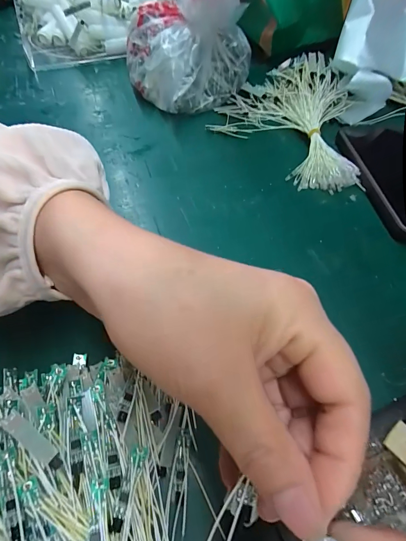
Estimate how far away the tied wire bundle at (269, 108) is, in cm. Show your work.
Endpoints: (206, 125), (363, 188)
Actual span ≈ 18.7 cm
Apparent span = sqrt((363 - 206)^2 + (188 - 125)^2) = 169 px
Focal length ≈ 320 px
Depth = focal length * actual span / apparent span = 320 * 18.7 / 169 = 35.4 cm
